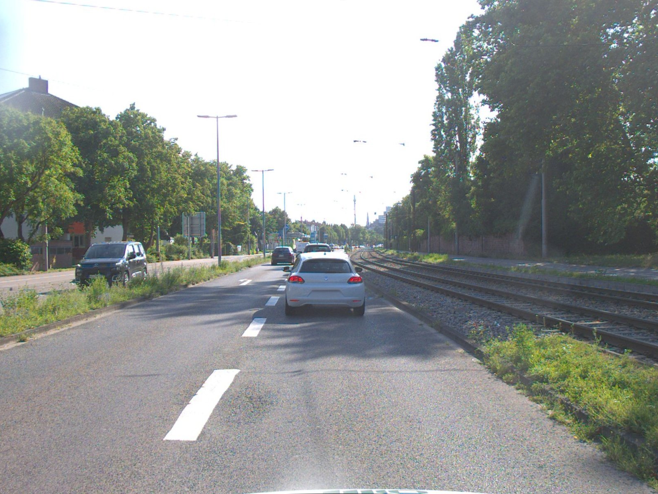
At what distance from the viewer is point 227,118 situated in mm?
38820

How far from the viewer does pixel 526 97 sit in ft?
111

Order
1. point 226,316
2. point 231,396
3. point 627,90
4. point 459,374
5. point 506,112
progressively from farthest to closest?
point 506,112
point 627,90
point 226,316
point 459,374
point 231,396

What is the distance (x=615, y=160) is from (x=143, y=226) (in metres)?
50.4

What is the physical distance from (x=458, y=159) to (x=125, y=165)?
36206mm

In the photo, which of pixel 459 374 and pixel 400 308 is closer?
pixel 459 374

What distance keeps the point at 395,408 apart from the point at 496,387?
1550mm

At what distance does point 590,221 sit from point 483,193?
12144 millimetres

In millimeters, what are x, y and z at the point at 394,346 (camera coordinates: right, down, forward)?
(1023, 1485, 10366)

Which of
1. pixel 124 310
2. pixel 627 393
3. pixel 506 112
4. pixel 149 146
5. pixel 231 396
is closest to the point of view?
pixel 627 393

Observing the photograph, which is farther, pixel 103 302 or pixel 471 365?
pixel 103 302

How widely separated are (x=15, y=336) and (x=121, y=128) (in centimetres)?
4599

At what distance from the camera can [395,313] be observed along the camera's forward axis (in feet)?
51.7

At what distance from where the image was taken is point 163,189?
62814 millimetres

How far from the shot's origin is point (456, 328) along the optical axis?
11939 millimetres

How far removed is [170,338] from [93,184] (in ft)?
153

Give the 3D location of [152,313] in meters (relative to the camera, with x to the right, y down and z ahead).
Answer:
(-4.20, 1.52, 15.90)

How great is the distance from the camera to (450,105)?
7170 centimetres

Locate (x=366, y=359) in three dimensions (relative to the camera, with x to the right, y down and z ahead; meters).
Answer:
(0.52, 1.47, 9.13)

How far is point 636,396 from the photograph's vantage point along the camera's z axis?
18.8 feet

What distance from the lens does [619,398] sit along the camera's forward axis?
5.80 metres

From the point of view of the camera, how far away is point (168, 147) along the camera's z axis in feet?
224

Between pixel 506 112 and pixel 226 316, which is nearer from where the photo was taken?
pixel 226 316
